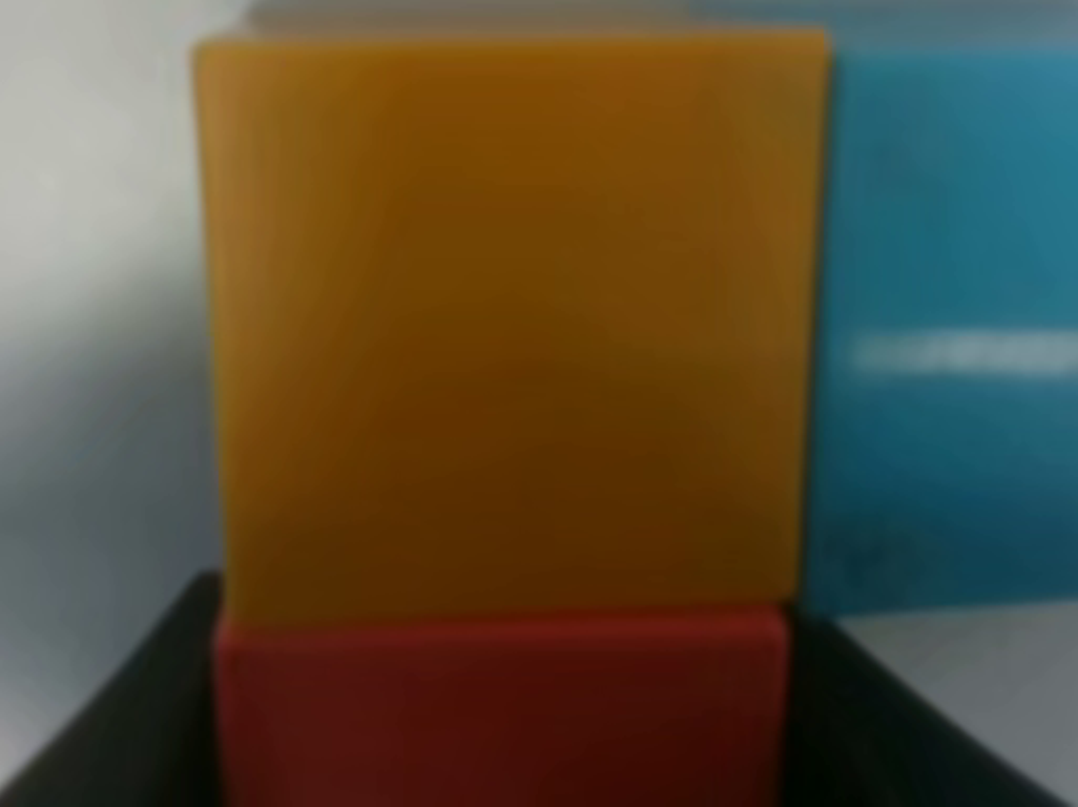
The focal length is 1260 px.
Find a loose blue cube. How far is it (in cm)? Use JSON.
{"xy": [955, 324], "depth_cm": 9.6}
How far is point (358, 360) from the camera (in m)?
0.090
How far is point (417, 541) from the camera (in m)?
0.094
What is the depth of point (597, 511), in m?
0.095
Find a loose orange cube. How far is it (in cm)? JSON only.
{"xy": [503, 324], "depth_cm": 9.0}
